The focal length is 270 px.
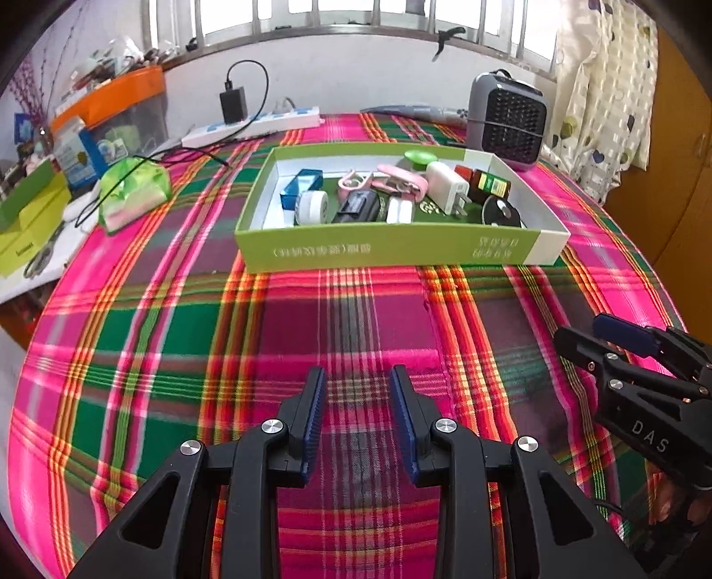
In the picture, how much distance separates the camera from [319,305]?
15.9cm

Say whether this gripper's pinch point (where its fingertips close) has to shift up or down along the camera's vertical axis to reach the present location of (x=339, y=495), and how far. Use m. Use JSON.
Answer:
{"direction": "down", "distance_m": 0.047}

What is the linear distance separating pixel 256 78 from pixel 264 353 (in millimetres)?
661

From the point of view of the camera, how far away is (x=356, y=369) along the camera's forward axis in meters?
0.135

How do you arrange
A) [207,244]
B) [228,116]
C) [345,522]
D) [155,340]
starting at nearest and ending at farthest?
[345,522] < [155,340] < [207,244] < [228,116]

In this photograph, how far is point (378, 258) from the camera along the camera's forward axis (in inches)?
6.71

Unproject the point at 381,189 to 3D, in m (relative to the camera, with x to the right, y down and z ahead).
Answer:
(0.024, -0.101, 0.230)

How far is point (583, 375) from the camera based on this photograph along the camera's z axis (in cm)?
12.6

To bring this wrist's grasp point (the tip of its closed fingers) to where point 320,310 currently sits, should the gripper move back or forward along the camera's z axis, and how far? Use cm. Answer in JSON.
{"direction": "forward", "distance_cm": 2.6}

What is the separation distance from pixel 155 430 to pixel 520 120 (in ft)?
1.522

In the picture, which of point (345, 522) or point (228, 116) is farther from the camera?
point (228, 116)

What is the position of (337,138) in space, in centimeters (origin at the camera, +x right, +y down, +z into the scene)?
(-2.5, -24.0, 34.8)

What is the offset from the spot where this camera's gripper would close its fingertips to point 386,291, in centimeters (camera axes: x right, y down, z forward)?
(2.0, -4.2, 3.5)

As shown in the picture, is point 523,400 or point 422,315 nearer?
point 523,400

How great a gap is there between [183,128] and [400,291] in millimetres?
726

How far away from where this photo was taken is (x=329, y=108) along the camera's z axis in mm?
544

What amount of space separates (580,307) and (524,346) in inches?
3.05

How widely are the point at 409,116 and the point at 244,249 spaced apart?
473 millimetres

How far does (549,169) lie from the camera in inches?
13.75

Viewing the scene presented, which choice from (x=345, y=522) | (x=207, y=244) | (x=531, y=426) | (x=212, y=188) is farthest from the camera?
(x=212, y=188)

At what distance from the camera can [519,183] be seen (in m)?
0.212

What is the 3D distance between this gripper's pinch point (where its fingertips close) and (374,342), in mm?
23

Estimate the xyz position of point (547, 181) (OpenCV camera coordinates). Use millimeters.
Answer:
(289, -183, 308)

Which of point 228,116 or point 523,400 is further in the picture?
point 228,116

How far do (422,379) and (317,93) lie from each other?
2.194 ft

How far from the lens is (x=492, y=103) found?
240mm

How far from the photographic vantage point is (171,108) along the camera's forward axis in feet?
1.458
